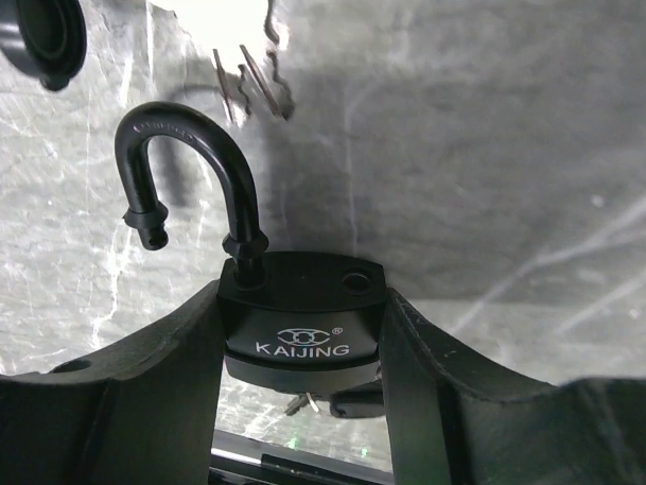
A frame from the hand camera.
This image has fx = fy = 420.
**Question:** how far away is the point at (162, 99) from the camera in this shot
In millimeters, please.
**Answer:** 117 millimeters

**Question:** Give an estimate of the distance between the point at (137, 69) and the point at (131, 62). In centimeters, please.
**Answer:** 0.2 centimeters

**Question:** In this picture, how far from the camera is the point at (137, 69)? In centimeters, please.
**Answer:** 11.2 centimeters

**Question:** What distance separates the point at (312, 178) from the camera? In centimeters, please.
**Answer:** 12.5 centimeters

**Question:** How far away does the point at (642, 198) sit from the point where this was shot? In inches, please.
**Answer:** 4.2 inches

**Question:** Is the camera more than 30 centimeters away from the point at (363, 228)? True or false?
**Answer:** False

